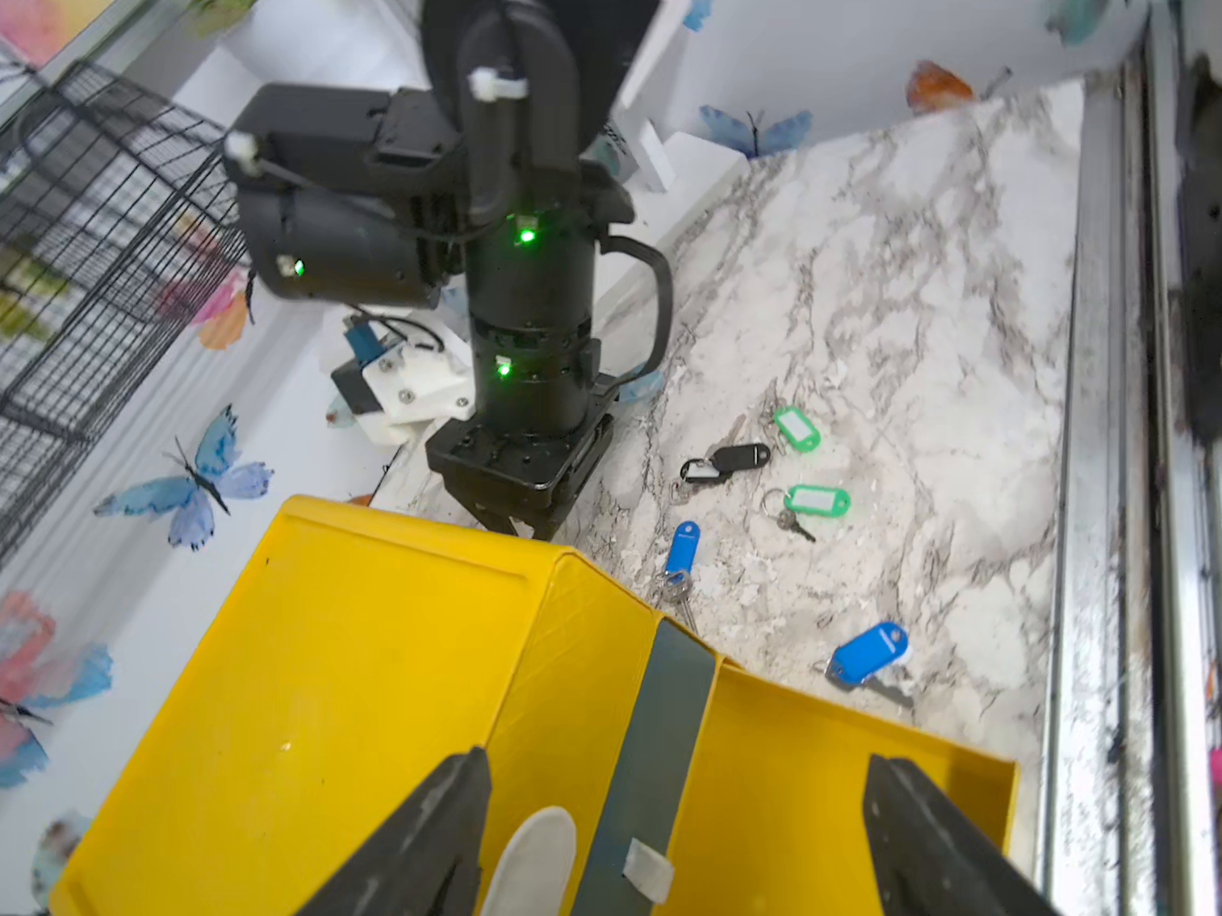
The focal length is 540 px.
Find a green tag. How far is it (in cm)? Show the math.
Position in the image: (810, 499)
Edges: (786, 497), (849, 504)
Size in pixels = √((849 - 786)² + (504 - 497)²) = 63 px
True size ≈ 4.5 cm
Distance = focal length × true size / size in pixels = 540 × 4.5 / 63 = 38.6 cm
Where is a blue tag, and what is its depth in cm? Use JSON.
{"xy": [687, 536], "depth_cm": 43.0}
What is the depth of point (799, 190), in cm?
56.5
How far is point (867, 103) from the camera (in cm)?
61.2
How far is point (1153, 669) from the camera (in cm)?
27.7
